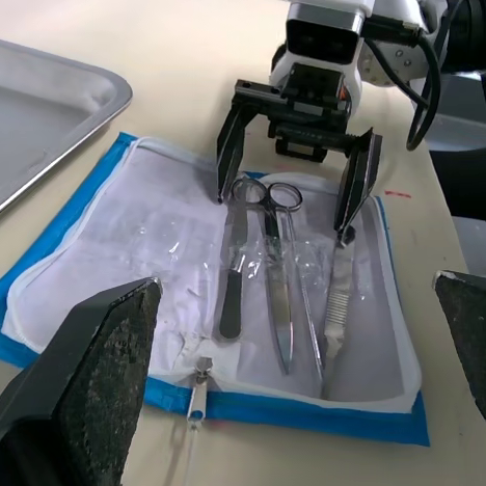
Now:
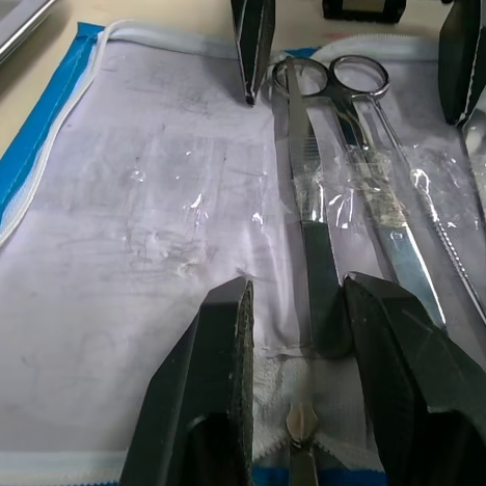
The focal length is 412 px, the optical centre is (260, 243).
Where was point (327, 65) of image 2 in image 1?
[267, 186]
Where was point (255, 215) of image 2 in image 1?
[204, 263]
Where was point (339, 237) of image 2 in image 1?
[247, 282]
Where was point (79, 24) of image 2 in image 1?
[120, 133]
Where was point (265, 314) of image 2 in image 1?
[198, 315]
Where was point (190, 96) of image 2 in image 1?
[181, 189]
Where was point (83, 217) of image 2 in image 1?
[107, 247]
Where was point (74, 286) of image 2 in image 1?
[97, 281]
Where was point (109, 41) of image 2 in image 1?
[137, 147]
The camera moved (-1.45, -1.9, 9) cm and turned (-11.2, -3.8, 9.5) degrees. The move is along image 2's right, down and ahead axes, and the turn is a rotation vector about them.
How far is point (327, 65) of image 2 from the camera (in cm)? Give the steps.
Same point in image 1: (267, 186)
Lens distortion: small
Without the rotation = (267, 186) rotated by (11.2, 3.8, -9.5) degrees = (278, 98)
Disparity in x = 278 − 327 = -49 px
Pixels from centre = 278 − 260 = 18 px
Depth = (focal length × move right − pixels from centre × move ahead) / disparity = (412 × (-1.45) − 18 × 9) / (-49) = (-597.4 − 162) / (-49) = -759.4 / (-49) = 15.5 cm
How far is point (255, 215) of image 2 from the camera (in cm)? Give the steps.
Same point in image 1: (204, 263)
Lens distortion: small
Without the rotation = (204, 263) rotated by (11.2, 3.8, -9.5) degrees = (229, 189)
Disparity in x = 229 − 255 = -26 px
Pixels from centre = 229 − 260 = -31 px
Depth = (focal length × move right − pixels from centre × move ahead) / disparity = (412 × (-1.45) − (-31) × 9) / (-26) = (-597.4 − (-279)) / (-26) = -318.4 / (-26) = 12.2 cm
